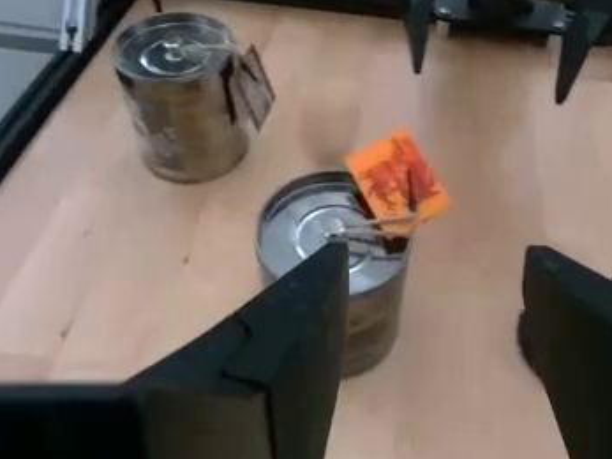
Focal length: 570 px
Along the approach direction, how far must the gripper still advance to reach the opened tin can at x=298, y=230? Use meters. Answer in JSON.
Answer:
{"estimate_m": 0.150}
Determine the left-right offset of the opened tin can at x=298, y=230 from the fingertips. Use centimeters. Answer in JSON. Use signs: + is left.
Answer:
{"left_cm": 5.4}
